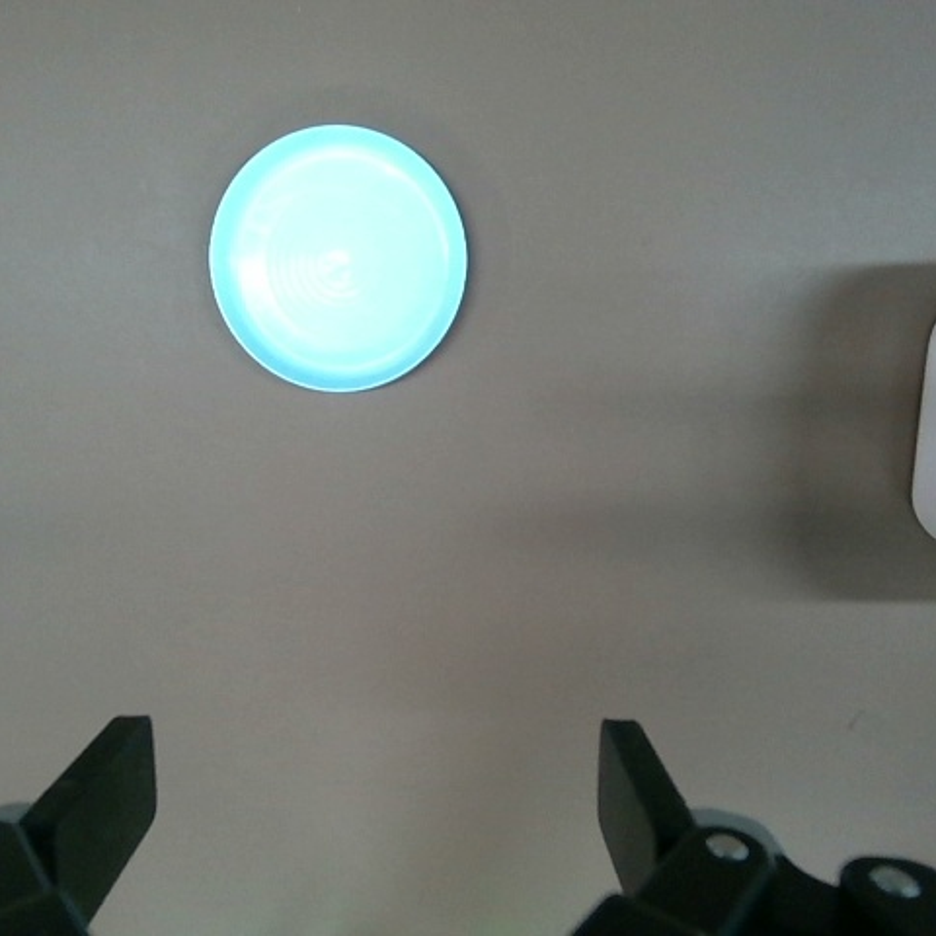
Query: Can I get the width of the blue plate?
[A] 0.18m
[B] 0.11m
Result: A
